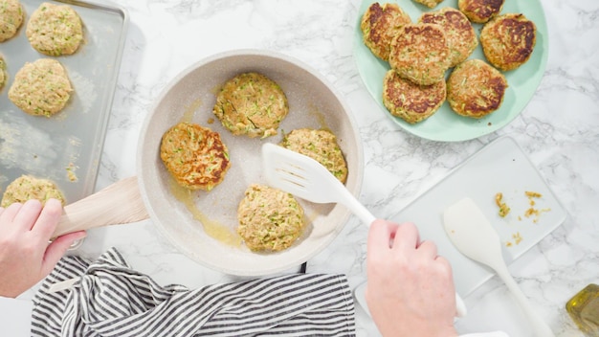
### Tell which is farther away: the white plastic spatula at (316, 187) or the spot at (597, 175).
The spot at (597, 175)

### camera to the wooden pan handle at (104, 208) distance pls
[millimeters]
971 mm

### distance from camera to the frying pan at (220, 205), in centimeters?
103.9 cm

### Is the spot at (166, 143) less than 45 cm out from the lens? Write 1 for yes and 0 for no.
0

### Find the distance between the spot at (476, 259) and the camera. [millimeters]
1077 mm

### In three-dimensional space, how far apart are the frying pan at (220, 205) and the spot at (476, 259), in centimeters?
34.3 cm

